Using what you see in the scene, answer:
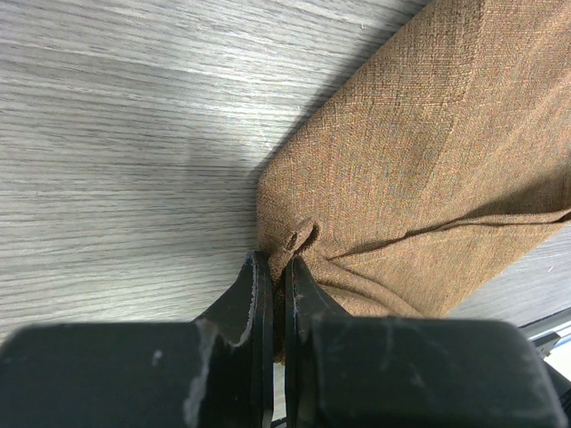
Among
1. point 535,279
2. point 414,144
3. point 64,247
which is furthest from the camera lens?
point 535,279

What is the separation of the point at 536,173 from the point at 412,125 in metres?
0.147

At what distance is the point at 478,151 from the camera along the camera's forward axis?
197mm

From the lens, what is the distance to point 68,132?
0.105m

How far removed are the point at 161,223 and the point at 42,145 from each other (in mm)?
46

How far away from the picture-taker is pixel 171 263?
14.7 centimetres

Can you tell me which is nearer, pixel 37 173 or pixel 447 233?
pixel 37 173

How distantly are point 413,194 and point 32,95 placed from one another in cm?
16.9

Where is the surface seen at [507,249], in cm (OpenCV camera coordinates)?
(16.6, 2.6, 26.3)

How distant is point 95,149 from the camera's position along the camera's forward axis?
4.38 inches

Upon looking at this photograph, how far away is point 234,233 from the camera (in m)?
0.154

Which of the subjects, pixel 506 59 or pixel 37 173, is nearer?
pixel 37 173

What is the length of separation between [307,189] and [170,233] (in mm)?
61

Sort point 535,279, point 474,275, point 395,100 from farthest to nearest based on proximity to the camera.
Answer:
1. point 535,279
2. point 474,275
3. point 395,100

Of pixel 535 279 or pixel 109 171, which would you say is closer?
pixel 109 171

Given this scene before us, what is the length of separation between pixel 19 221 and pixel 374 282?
0.177 meters

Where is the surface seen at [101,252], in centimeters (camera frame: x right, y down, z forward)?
(-6.7, 1.4, 13.0)

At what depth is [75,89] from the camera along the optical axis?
101 mm

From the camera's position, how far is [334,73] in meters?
0.137

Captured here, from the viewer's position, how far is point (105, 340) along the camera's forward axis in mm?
33

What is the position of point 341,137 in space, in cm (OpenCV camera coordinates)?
(2.4, -3.2, 15.1)

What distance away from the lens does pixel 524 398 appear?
30 millimetres

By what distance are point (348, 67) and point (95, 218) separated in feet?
0.357
